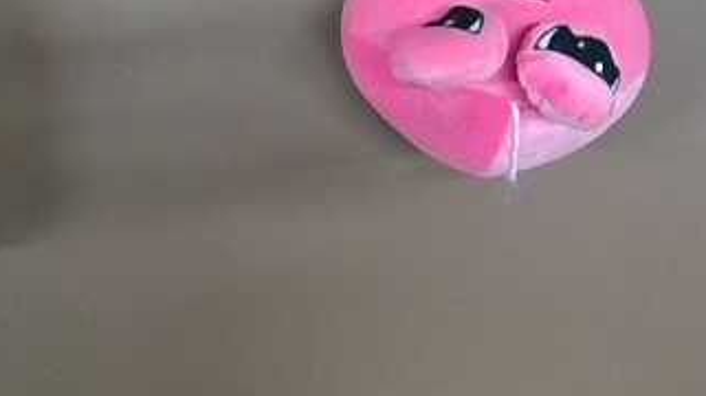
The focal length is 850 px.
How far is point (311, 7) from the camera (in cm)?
58.8
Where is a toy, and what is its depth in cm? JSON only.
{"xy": [493, 36], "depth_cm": 42.1}
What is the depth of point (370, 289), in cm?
65.2
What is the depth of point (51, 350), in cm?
67.7
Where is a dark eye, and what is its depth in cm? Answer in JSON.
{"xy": [592, 51], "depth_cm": 43.6}
